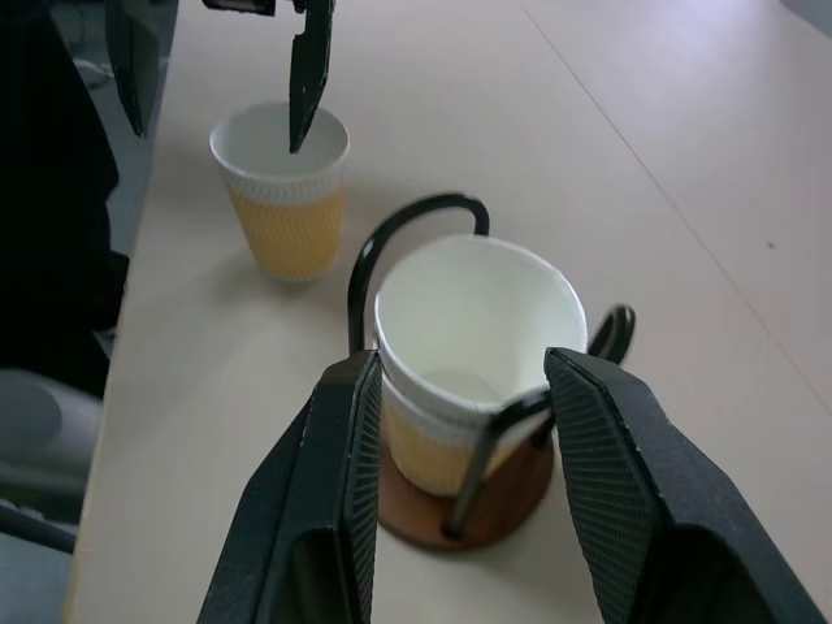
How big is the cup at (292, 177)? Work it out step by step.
Physical size ≈ 9.9 cm
Endpoints: (264, 103), (328, 267)
Size in the image = sqrt((328 - 264)^2 + (267 - 103)^2) = 176 px
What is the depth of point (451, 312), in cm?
21.1
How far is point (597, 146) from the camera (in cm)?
44.3
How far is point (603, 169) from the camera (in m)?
0.423
